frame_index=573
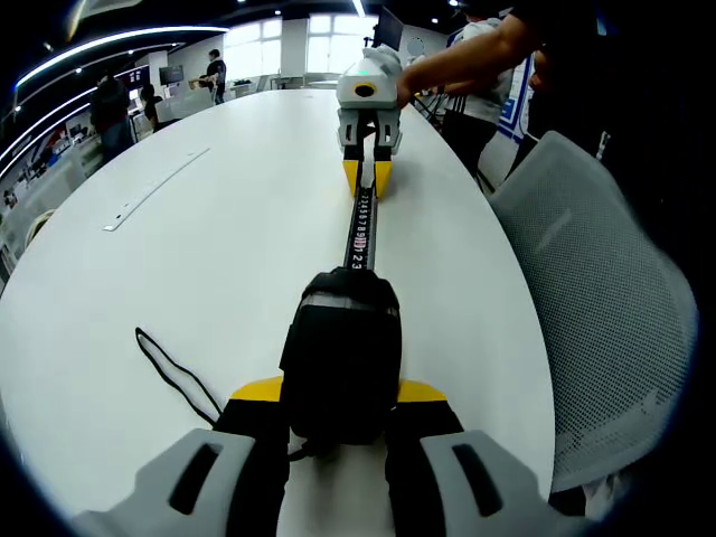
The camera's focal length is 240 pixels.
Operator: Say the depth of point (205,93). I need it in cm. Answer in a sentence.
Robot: Point (205,93) is at a depth of 122.5 centimeters.
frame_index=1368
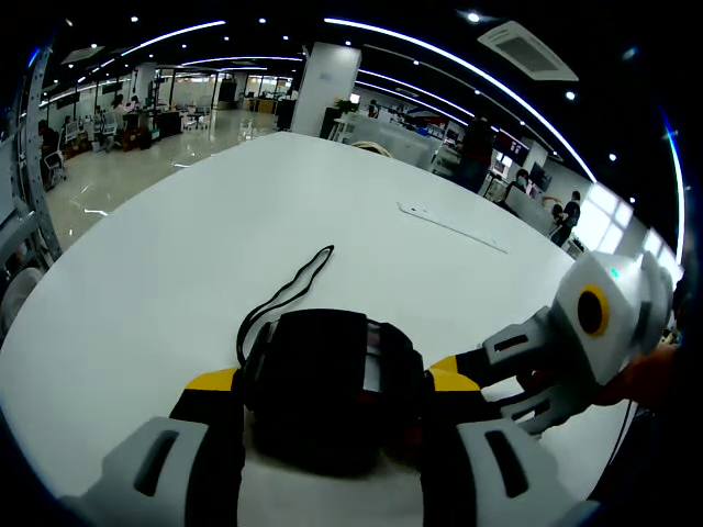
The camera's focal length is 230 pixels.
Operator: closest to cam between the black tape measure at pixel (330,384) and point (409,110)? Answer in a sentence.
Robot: In the depth comparison of the black tape measure at pixel (330,384) and point (409,110), the closer one is the black tape measure at pixel (330,384).
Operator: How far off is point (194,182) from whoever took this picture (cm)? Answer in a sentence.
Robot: Point (194,182) appears at a camera distance of 31.9 centimeters.
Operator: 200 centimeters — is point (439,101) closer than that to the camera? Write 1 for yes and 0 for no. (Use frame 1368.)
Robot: 0
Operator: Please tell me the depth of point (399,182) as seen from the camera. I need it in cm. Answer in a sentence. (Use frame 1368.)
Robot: The range from the camera to point (399,182) is 59.5 centimeters.
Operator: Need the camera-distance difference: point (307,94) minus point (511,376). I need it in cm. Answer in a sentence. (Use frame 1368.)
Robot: How much farther point (307,94) is than point (511,376) from the camera: 382.3 centimeters.
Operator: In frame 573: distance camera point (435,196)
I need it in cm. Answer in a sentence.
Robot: The depth at point (435,196) is 32.8 centimeters.
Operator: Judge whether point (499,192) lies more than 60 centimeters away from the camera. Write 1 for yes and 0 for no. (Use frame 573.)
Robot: 0
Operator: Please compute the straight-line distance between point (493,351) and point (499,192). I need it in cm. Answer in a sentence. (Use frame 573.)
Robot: The distance from point (493,351) to point (499,192) is 30.2 centimeters.
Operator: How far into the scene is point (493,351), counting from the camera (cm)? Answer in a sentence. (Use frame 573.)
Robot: The depth at point (493,351) is 16.8 centimeters.
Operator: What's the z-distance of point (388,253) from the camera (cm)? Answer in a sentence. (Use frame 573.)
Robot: Point (388,253) lies at roughly 23.2 centimeters from the camera.
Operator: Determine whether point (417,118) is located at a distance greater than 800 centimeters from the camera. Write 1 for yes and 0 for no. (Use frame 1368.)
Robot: 0
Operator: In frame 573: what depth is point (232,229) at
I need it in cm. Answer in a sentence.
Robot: Looking through the camera, point (232,229) is about 23.4 centimeters away.
